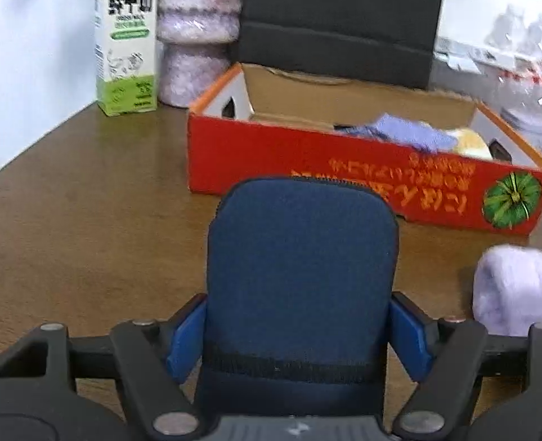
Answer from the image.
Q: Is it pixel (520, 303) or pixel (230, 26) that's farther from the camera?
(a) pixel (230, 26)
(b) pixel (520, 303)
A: a
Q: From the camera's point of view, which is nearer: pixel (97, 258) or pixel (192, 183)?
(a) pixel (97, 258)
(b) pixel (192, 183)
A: a
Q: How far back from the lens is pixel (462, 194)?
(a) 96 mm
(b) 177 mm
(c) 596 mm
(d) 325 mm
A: d
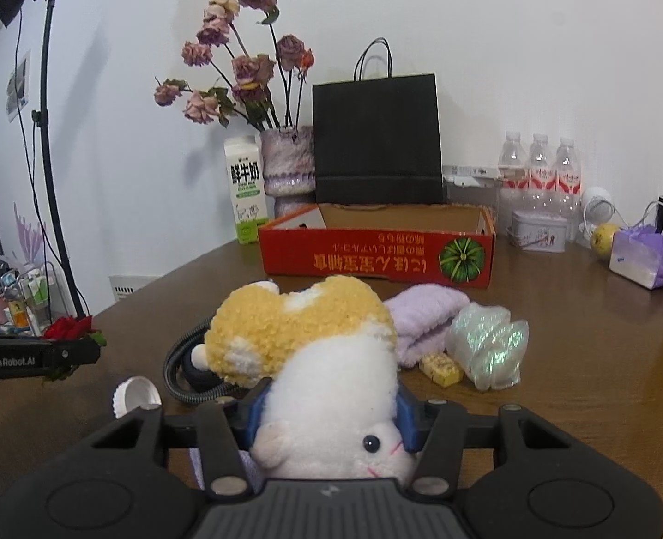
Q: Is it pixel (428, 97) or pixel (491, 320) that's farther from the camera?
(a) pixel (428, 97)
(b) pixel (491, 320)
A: a
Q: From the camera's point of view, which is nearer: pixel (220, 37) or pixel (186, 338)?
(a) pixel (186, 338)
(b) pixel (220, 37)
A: a
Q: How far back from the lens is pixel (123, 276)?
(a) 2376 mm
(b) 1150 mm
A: b
